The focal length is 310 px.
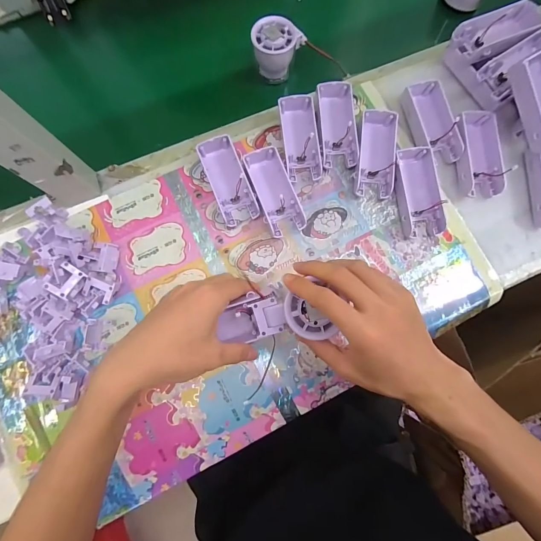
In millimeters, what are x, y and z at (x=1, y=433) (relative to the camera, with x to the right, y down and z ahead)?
(-296, 180, 336)

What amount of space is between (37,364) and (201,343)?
22.1 cm

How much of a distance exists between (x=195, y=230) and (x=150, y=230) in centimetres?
5.6

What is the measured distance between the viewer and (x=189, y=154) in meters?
0.400

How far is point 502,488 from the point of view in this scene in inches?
9.95

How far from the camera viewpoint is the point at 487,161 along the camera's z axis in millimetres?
391

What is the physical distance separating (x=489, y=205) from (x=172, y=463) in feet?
1.622

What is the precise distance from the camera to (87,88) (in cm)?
55.2

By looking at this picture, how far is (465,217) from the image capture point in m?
0.396

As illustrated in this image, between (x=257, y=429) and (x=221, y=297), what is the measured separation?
192mm

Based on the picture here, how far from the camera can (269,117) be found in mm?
427

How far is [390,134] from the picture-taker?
400 mm

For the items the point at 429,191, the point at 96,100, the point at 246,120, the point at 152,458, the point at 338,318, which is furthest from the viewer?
the point at 96,100

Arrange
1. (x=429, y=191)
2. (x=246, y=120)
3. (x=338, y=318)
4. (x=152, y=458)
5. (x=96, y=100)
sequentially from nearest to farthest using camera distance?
(x=338, y=318) < (x=152, y=458) < (x=429, y=191) < (x=246, y=120) < (x=96, y=100)

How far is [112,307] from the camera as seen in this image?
35.9 cm

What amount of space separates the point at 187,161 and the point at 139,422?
31.7 centimetres

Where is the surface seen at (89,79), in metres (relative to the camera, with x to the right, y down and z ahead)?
(-0.324, -0.341, 0.547)

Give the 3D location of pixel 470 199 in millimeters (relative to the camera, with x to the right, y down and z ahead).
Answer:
(258, -91, 393)

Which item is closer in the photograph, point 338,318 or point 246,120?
point 338,318

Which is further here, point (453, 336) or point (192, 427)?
point (453, 336)

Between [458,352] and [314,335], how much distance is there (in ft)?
1.398

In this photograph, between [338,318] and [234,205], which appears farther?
[234,205]

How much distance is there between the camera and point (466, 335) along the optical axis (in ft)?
2.505
